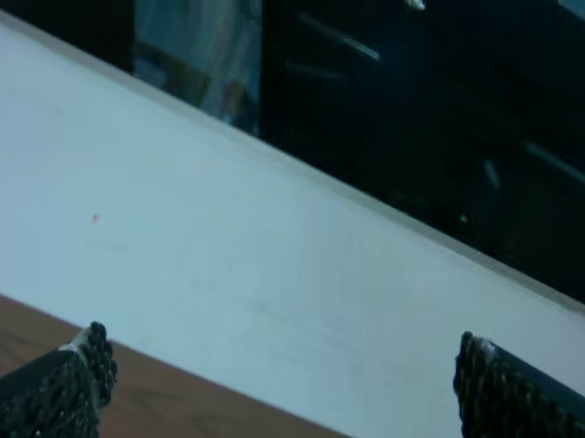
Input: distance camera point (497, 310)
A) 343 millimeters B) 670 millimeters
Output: B
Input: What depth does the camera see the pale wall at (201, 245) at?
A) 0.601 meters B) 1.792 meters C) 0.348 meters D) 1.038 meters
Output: A
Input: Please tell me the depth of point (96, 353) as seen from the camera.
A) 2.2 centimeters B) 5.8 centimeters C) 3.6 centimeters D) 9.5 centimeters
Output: D
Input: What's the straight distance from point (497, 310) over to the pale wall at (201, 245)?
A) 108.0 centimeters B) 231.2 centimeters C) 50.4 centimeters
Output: C
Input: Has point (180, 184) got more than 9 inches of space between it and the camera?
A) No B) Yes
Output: B
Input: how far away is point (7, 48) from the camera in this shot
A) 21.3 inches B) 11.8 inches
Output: A
